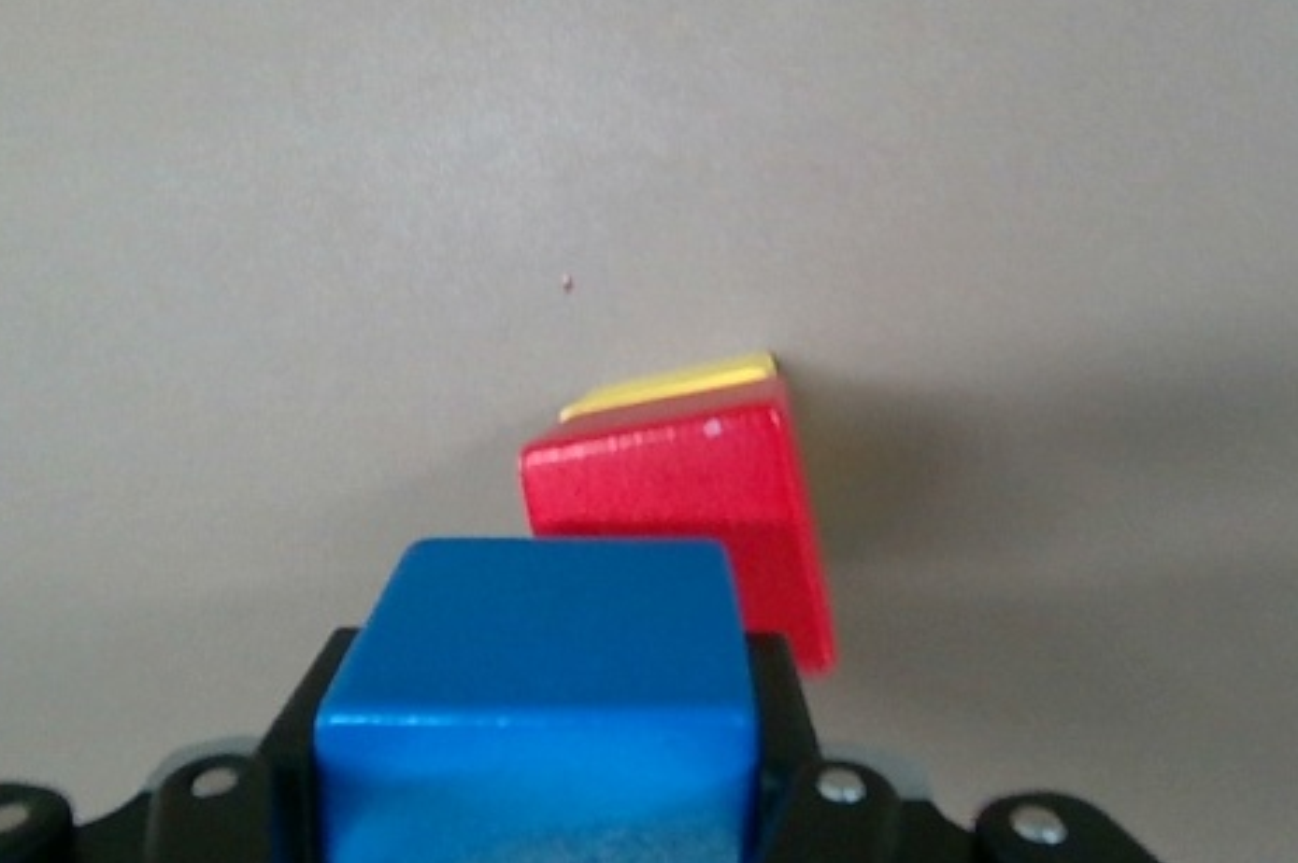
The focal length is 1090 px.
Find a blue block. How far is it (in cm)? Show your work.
Position in the image: (534, 735)
Edge pixels: (318, 752), (755, 752)
Size in pixels = 755 - 318 = 437 px
Real size ≈ 5.0 cm
Depth = focal length × real size / size in pixels = 1090 × 5.0 / 437 = 12.5 cm
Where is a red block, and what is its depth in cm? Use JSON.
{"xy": [702, 463], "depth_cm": 20.9}
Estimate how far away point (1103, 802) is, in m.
0.278
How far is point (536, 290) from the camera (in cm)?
29.4
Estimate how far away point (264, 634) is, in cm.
30.7
